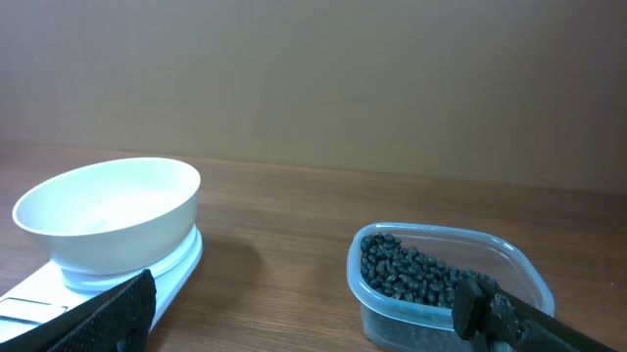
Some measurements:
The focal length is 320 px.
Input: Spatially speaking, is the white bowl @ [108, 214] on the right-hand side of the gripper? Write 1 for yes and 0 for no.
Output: 0
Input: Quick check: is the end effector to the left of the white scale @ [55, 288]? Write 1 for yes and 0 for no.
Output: 0
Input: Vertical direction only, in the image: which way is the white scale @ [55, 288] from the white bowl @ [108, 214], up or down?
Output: Down.
